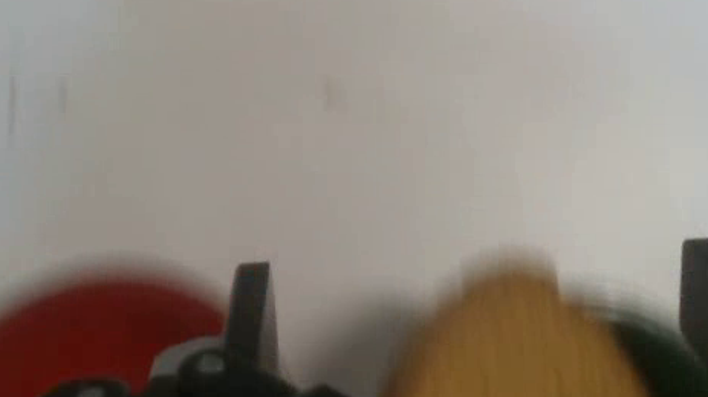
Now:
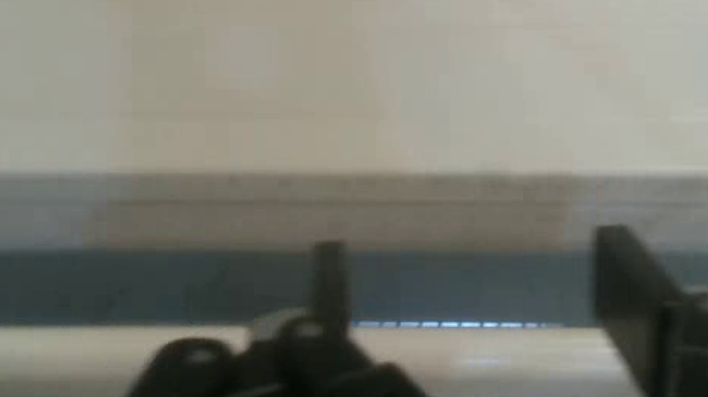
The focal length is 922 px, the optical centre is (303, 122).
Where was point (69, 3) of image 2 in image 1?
out of view
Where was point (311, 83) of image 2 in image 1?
out of view
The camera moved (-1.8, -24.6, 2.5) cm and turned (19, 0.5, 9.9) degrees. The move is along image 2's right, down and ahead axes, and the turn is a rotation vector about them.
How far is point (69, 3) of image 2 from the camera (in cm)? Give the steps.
Same point in image 1: out of view, so can't triangulate
Depth by eye ~ 31.9 cm
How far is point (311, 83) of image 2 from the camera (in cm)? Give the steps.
Same point in image 1: out of view, so can't triangulate
Depth by eye ~ 29.8 cm
